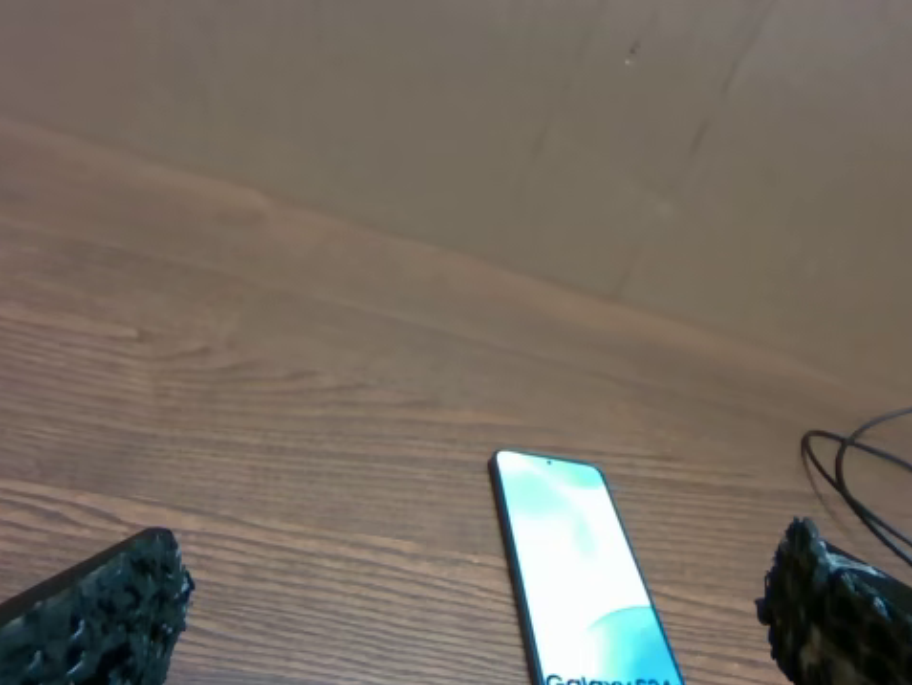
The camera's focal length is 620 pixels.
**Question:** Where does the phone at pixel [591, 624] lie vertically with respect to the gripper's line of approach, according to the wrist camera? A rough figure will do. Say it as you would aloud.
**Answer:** Down: eighteen centimetres.

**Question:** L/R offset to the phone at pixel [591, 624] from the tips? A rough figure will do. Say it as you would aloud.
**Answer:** Right: five centimetres.

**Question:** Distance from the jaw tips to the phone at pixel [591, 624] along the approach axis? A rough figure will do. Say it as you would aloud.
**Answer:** Fourteen centimetres.

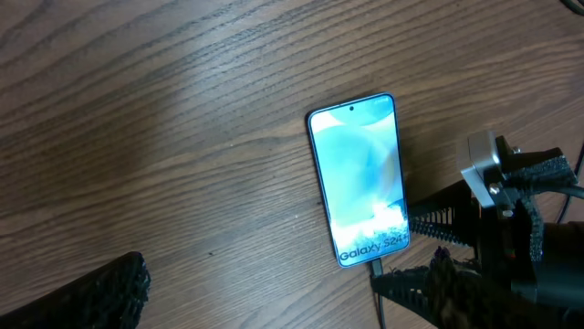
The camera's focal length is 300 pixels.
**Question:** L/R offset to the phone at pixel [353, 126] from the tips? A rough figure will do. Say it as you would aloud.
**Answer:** Right: five centimetres.

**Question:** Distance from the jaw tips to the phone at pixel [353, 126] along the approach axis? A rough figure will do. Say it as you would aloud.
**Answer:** Seventeen centimetres.

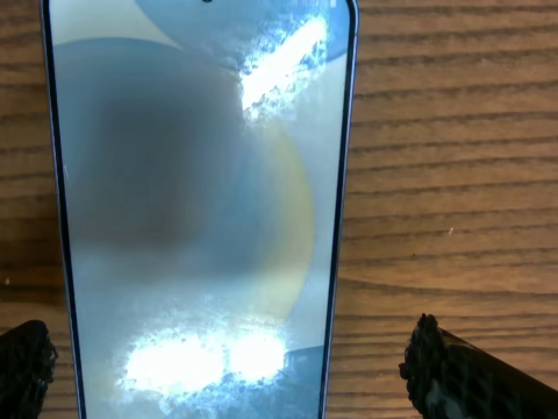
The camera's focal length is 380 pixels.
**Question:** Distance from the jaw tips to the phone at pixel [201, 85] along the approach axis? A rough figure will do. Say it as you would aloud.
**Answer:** Three centimetres.

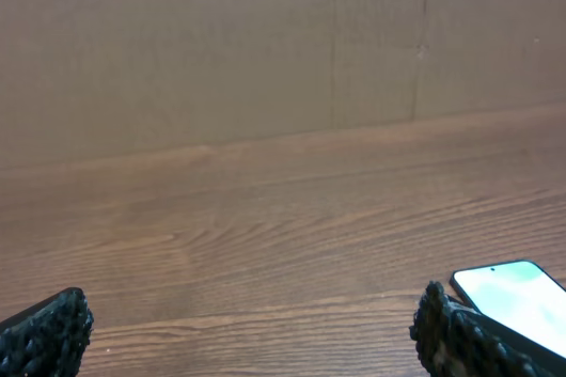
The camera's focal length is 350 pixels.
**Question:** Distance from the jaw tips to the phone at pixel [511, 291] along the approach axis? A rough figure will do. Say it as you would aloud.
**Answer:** Fourteen centimetres.

